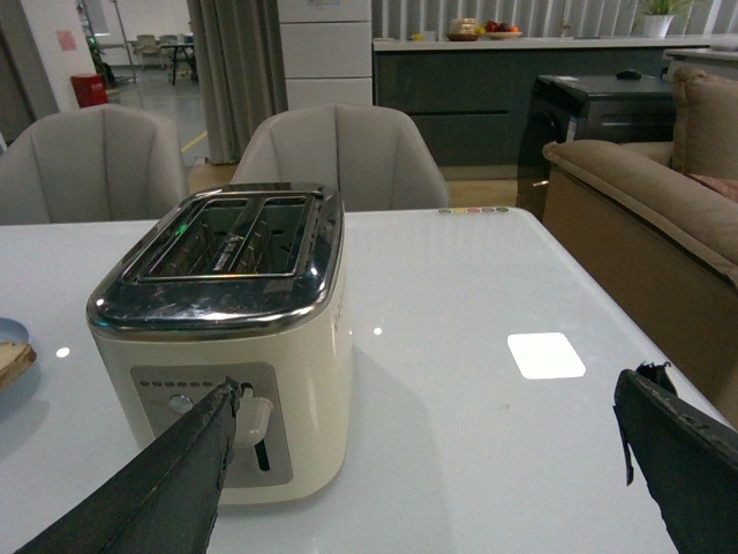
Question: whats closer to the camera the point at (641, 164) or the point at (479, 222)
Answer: the point at (479, 222)

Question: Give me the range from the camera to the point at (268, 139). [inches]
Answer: 39.9 inches

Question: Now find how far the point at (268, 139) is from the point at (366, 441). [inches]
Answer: 31.0 inches

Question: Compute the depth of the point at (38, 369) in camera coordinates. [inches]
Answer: 19.7 inches

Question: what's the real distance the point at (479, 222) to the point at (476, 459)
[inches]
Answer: 20.4 inches

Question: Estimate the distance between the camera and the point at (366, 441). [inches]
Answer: 16.3 inches

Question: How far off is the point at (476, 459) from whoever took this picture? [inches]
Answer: 15.6 inches

